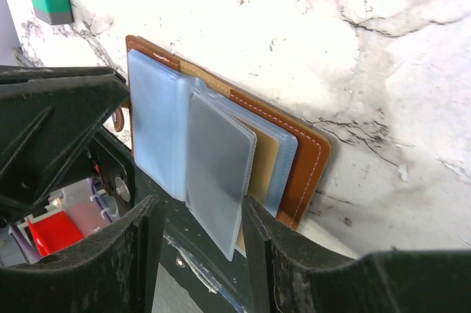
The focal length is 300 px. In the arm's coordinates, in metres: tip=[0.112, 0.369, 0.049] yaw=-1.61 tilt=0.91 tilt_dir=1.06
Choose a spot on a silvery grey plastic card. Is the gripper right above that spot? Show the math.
Silvery grey plastic card: pixel (218, 170)
Going straight down, the gripper lands at: (229, 187)
Error right in the image ≈ -0.009 m
Error up in the image ≈ 0.007 m
Image right, in the arm's axes = (cos(yaw), sin(yaw)) = (cos(-1.61), sin(-1.61)) = (-0.039, -0.999)
Image up, in the arm's axes = (-sin(yaw), cos(yaw)) = (0.999, -0.039)
Move = error right × image right + error up × image up = -0.009 × (-0.039, -0.999) + 0.007 × (0.999, -0.039) = (0.007, 0.009) m
Goal = tip + move = (0.112, 0.369) + (0.007, 0.009) = (0.119, 0.378) m
Distance to move = √(0.007² + 0.009²) = 0.011 m
Lined up (within 0.02 m)? 0.011 < 0.02, so yes
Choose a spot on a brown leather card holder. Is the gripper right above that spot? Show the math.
Brown leather card holder: pixel (306, 159)
Going straight down, the gripper lands at: (229, 187)
Error right in the image ≈ 0.037 m
Error up in the image ≈ 0.028 m
Image right, in the arm's axes = (cos(yaw), sin(yaw)) = (cos(-1.61), sin(-1.61)) = (-0.039, -0.999)
Image up, in the arm's axes = (-sin(yaw), cos(yaw)) = (0.999, -0.039)
Move = error right × image right + error up × image up = 0.037 × (-0.039, -0.999) + 0.028 × (0.999, -0.039) = (0.027, -0.038) m
Goal = tip + move = (0.112, 0.369) + (0.027, -0.038) = (0.139, 0.331) m
Distance to move = √(0.027² + (-0.038)²) = 0.047 m
Lined up (within 0.02 m)? 0.047 ≥ 0.02, so no
